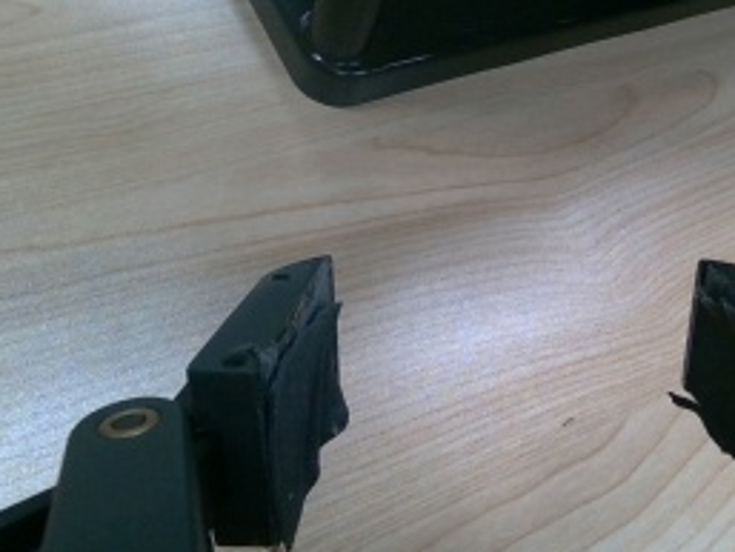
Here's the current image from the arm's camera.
Could you work out the distance between the spot at column 424, row 327 and the spot at column 636, row 164? Answer: Measured in 3D, the distance from the spot at column 424, row 327 to the spot at column 636, row 164 is 9.5 cm.
Which is nearer to the camera, would you say: the spot at column 613, row 4 or the spot at column 12, row 487? Answer: Between the spot at column 613, row 4 and the spot at column 12, row 487, the one closer to the camera is the spot at column 12, row 487.
How far from the spot at column 690, row 170 is the spot at column 519, row 210? Answer: Measured point to point, the spot at column 519, row 210 and the spot at column 690, row 170 are 7.1 cm apart.
Looking from the camera, how much further away is the spot at column 636, row 164 than the spot at column 424, row 327? Answer: The depth gap between the spot at column 424, row 327 and the farther spot at column 636, row 164 is 3.7 cm.
What distance is the spot at column 690, row 170 from the camera at? Answer: The spot at column 690, row 170 appears at a camera distance of 19.7 cm.
Distance of the spot at column 287, row 75 from the lens? Answer: The camera depth at the spot at column 287, row 75 is 17.4 cm.
